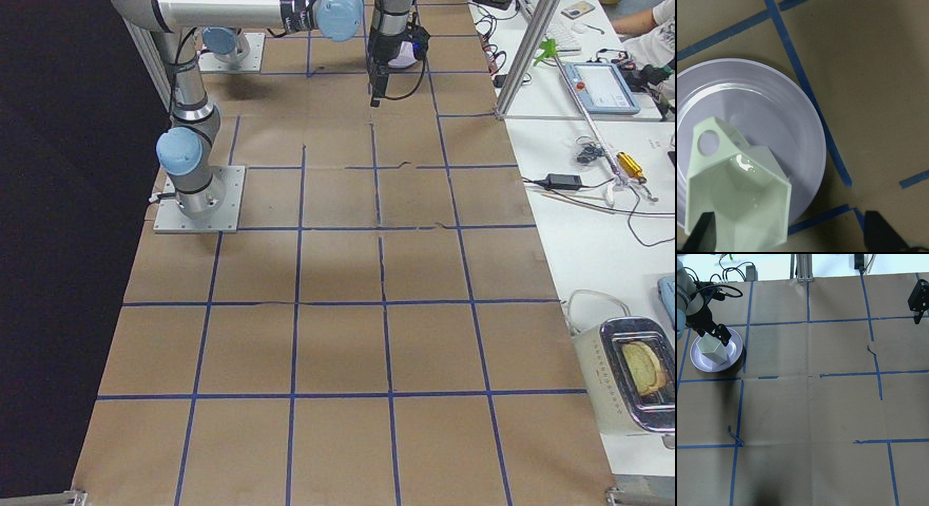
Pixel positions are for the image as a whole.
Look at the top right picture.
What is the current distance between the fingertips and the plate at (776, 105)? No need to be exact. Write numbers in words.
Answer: fourteen centimetres
